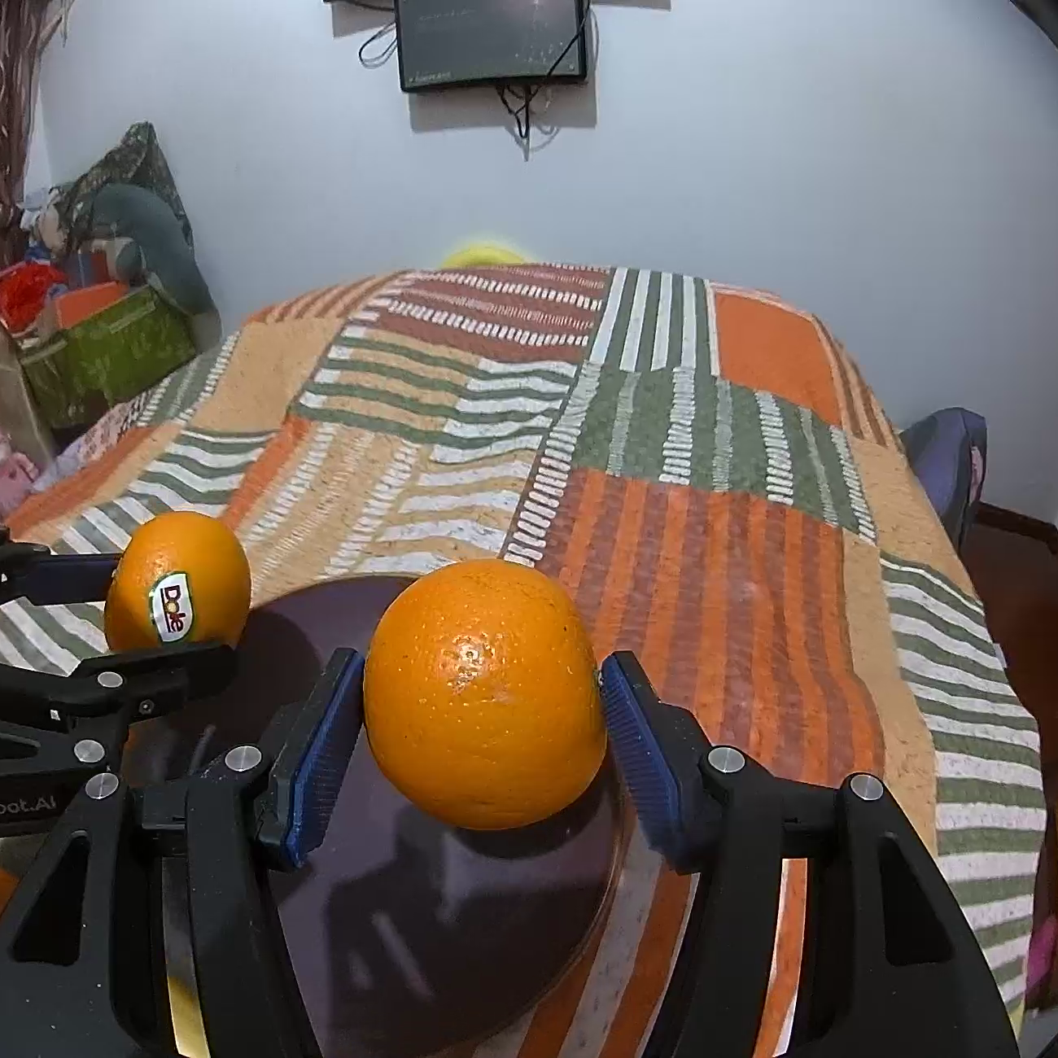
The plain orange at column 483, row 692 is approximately 5.1 cm in width.
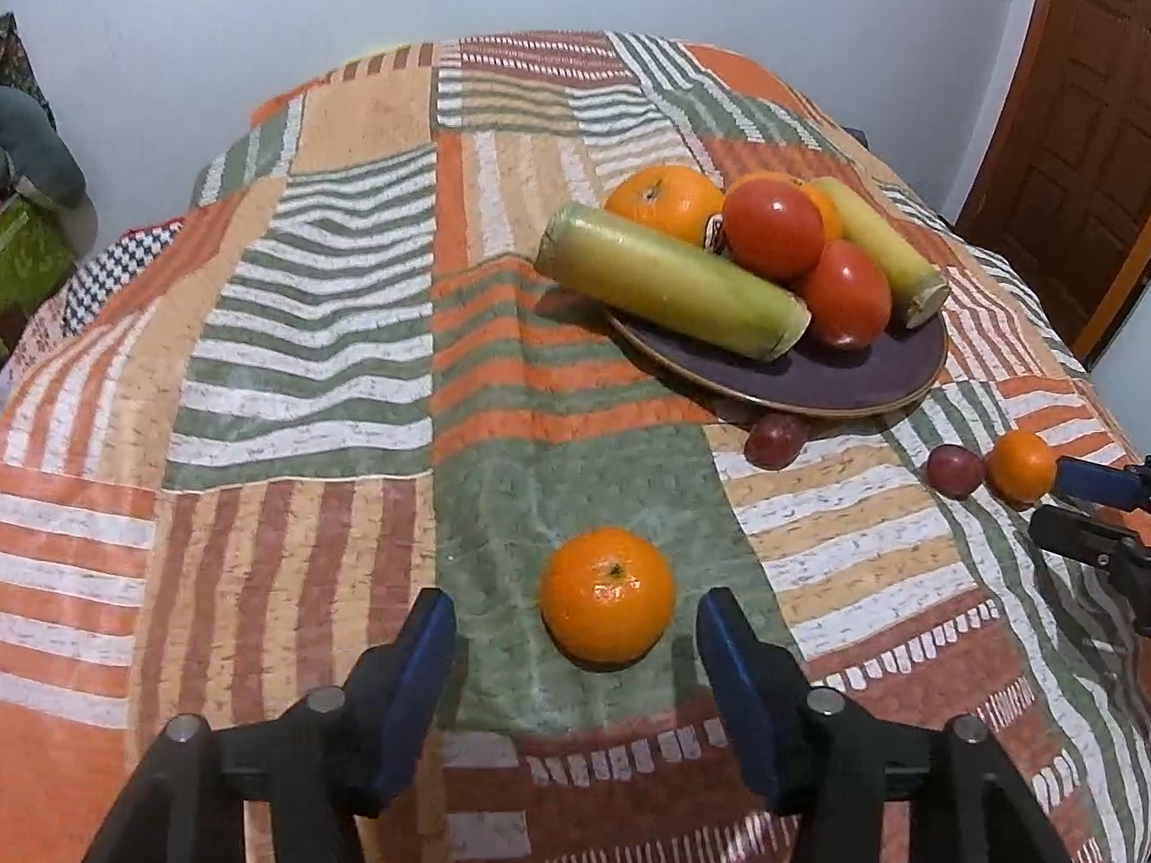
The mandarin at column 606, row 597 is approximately 3.7 cm in width.
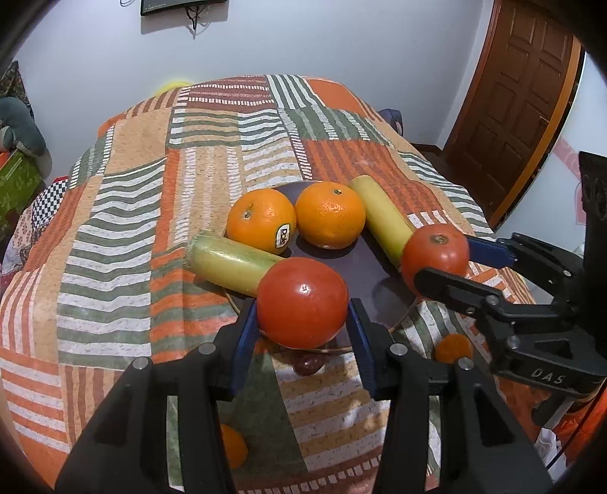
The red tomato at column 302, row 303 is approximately 4.3 cm in width.
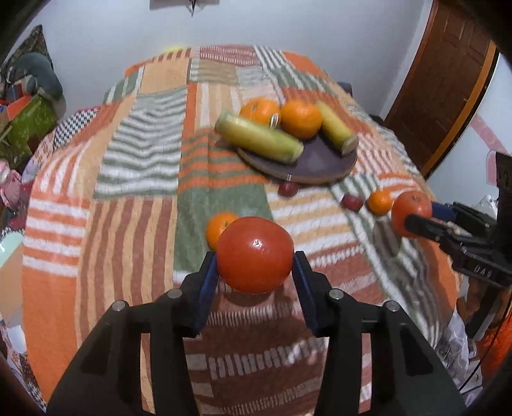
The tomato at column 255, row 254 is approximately 4.6 cm in width.
